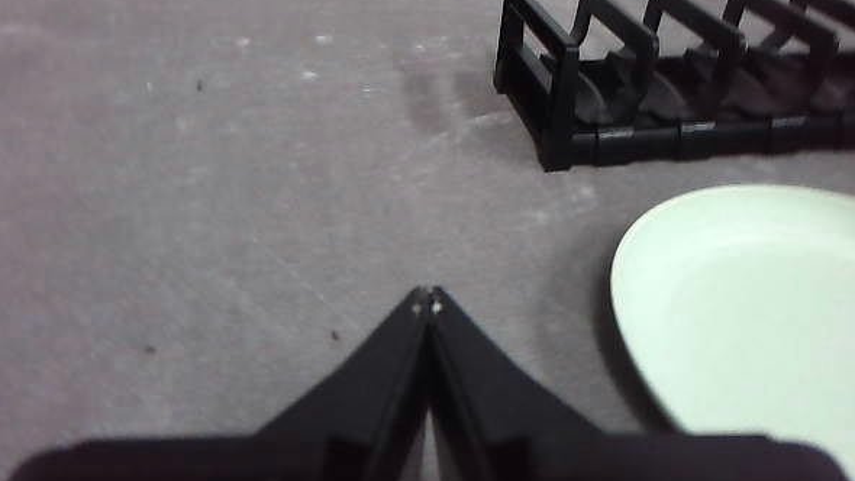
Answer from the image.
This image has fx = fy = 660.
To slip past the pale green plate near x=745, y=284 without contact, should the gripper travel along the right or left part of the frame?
left
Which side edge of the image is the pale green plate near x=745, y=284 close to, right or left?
right
